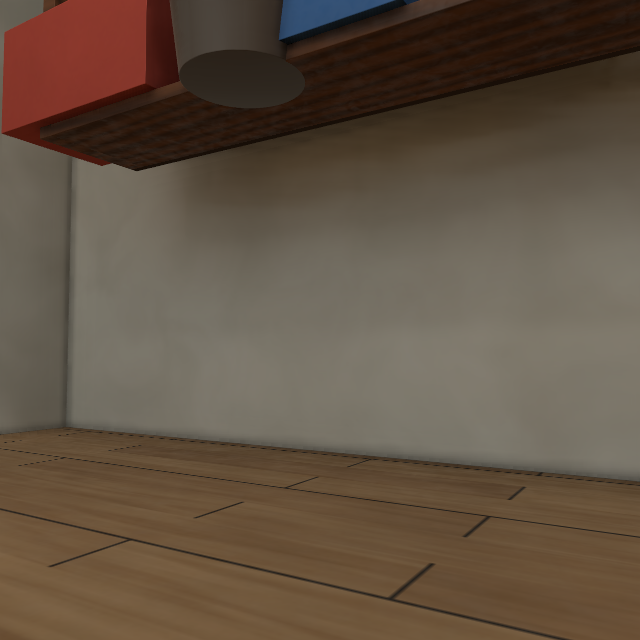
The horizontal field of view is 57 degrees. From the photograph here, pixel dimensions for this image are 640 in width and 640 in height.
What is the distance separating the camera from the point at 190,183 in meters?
2.112

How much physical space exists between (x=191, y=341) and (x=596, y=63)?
146.5cm

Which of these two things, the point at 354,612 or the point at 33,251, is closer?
the point at 354,612

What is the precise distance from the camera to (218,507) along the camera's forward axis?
1121 mm

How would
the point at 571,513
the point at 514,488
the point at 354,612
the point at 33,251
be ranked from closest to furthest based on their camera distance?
the point at 354,612 → the point at 571,513 → the point at 514,488 → the point at 33,251

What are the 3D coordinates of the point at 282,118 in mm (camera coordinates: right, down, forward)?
(-89, -479, 1405)

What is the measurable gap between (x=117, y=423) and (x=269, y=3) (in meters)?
1.657

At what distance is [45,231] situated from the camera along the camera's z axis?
7.745ft

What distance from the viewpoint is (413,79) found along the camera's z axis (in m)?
1.209

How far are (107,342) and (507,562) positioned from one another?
1.856 m

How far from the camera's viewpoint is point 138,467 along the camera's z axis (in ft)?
5.013

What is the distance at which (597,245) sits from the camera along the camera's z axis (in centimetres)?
140.5

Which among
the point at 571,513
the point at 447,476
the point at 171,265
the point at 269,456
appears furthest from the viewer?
the point at 171,265

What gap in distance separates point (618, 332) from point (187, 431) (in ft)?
4.564

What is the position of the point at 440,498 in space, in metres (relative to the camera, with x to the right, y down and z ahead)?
(0.242, 0.358, 1.186)

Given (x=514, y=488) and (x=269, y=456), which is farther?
(x=269, y=456)

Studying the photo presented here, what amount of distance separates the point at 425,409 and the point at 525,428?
26.5 centimetres

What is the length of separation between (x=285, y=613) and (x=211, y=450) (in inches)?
46.48

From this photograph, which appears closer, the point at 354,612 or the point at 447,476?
the point at 354,612

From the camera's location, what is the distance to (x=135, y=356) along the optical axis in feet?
7.270

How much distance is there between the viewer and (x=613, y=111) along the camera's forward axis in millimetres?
1401

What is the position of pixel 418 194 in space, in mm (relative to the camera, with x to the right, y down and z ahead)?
(275, -351, 1651)

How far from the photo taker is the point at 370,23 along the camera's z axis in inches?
40.76
